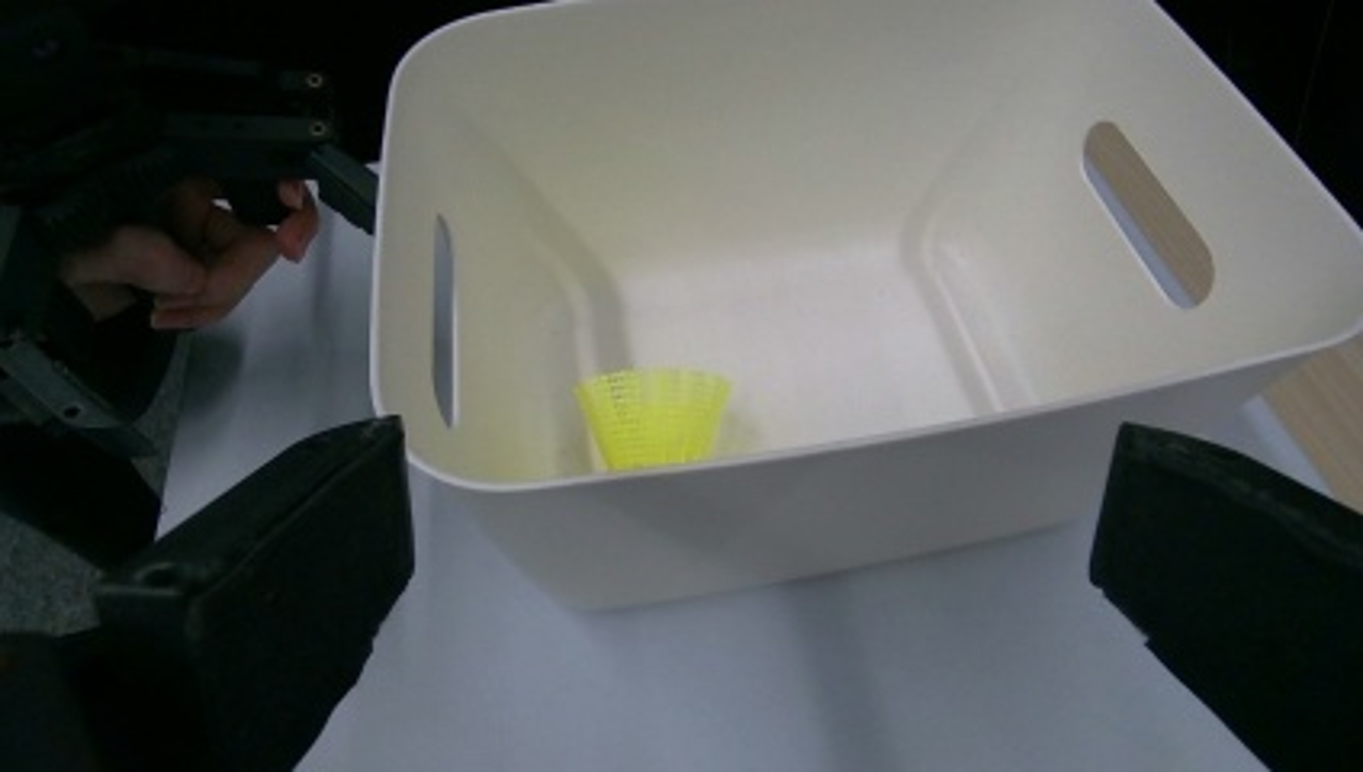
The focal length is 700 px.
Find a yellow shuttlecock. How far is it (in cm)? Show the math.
Position in the image: (654, 406)
Edges: (589, 423), (720, 410)
Size in the image = √((720 - 589)² + (423 - 410)²) = 132 px
Actual size ≈ 5.4 cm
Depth = focal length · actual size / size in the image = 700 · 5.4 / 132 = 28.6 cm
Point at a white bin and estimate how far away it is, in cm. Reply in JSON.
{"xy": [879, 204], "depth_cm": 35.0}
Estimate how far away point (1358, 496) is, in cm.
32.5
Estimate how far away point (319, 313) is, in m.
0.361
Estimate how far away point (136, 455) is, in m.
0.194
